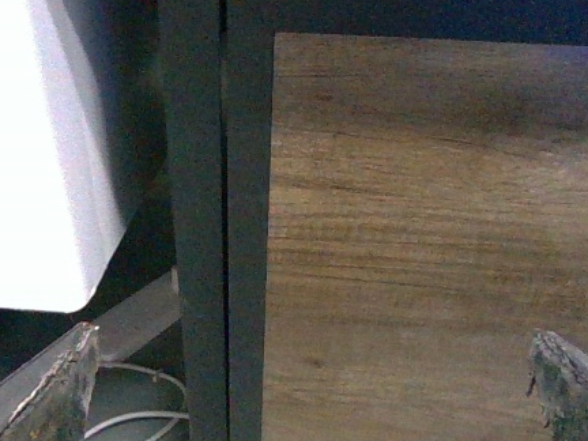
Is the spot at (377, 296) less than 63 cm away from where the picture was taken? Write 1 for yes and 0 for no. 1
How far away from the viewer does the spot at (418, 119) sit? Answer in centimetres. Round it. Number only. 33
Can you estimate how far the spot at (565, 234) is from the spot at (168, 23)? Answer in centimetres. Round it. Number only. 29
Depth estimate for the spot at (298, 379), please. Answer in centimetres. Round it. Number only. 46
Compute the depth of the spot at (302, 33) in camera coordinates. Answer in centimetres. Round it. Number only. 31
